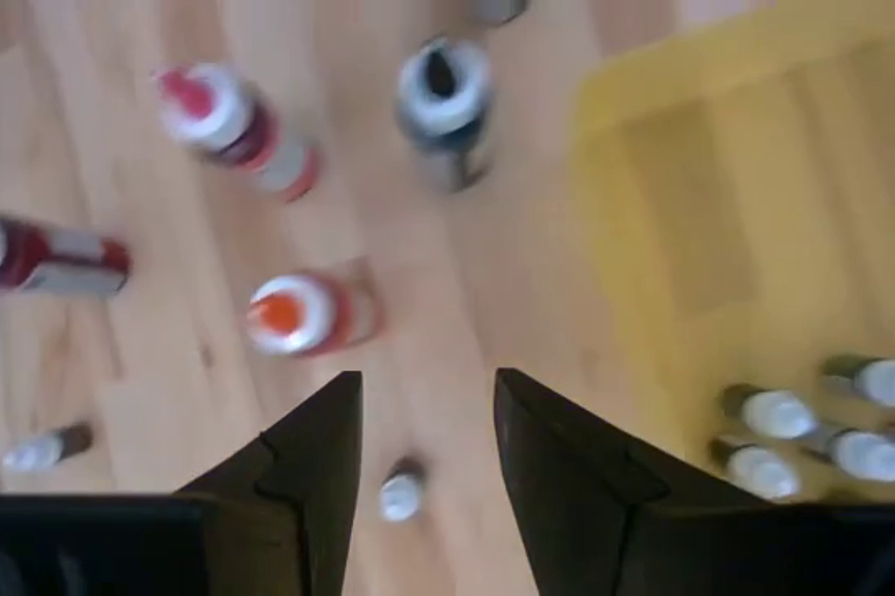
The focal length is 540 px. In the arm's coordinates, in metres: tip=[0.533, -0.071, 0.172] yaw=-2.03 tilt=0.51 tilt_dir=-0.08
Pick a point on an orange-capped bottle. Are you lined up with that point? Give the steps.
Orange-capped bottle: pixel (305, 315)
Going straight down, the gripper lands at: (472, 381)
Error right in the picture: about -0.052 m
Error up in the picture: about 0.024 m
Picture right, in the arm's axes = (cos(yaw), sin(yaw)) = (cos(-2.03), sin(-2.03)) = (-0.443, -0.896)
Picture up, in the arm's axes = (-sin(yaw), cos(yaw)) = (0.896, -0.443)
Move = error right * picture right + error up * picture up = -0.052 * (-0.443, -0.896) + 0.024 * (0.896, -0.443) = (0.045, 0.036) m
New position = tip + move = (0.533, -0.071) + (0.045, 0.036) = (0.578, -0.035) m
Distance to move = sqrt(0.045^2 + 0.036^2) = 0.058 m
Lined up (within 0.02 m)? 0.058 >= 0.02, so no
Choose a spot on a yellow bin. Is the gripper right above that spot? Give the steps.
Yellow bin: pixel (711, 197)
Going straight down, the gripper lands at: (472, 381)
Error right in the picture: about 0.114 m
Error up in the picture: about 0.087 m
Picture right, in the arm's axes = (cos(yaw), sin(yaw)) = (cos(-2.03), sin(-2.03)) = (-0.443, -0.896)
Picture up, in the arm's axes = (-sin(yaw), cos(yaw)) = (0.896, -0.443)
Move = error right * picture right + error up * picture up = 0.114 * (-0.443, -0.896) + 0.087 * (0.896, -0.443) = (0.027, -0.141) m
New position = tip + move = (0.533, -0.071) + (0.027, -0.141) = (0.560, -0.212) m
Distance to move = sqrt(0.027^2 + (-0.141)^2) = 0.144 m
Lined up (within 0.02 m)? 0.144 >= 0.02, so no
